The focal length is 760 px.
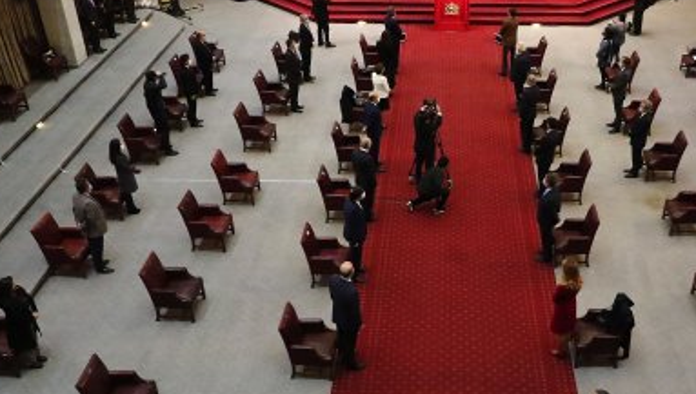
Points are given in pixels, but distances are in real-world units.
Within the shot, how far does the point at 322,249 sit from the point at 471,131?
17.2 feet

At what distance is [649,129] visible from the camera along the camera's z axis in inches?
517

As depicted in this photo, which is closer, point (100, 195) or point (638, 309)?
point (638, 309)

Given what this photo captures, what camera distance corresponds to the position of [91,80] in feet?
58.9

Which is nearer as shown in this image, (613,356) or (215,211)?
(613,356)

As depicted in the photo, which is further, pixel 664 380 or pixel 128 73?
pixel 128 73

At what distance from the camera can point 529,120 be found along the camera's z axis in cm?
1369

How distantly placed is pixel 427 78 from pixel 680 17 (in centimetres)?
821

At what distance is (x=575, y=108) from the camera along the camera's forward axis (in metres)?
15.8

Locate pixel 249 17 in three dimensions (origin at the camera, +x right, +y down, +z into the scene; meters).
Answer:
(-2.59, -4.94, 21.85)

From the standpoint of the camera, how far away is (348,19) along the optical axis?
21.2 meters

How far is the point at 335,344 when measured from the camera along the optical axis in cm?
938

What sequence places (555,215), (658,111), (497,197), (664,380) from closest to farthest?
1. (664,380)
2. (555,215)
3. (497,197)
4. (658,111)

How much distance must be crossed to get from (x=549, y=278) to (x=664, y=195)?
3.31 meters

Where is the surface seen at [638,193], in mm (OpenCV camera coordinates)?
(5036, -61, 12663)

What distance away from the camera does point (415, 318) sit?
10227 mm

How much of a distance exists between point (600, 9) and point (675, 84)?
515cm

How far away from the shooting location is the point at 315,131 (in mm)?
15376

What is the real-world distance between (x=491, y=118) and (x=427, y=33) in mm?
5435

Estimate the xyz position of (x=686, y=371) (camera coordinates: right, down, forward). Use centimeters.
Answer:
(421, 217, 897)

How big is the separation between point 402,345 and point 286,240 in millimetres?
3116

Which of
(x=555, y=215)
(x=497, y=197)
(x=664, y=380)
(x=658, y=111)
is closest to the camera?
(x=664, y=380)

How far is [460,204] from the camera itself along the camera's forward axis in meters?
12.7
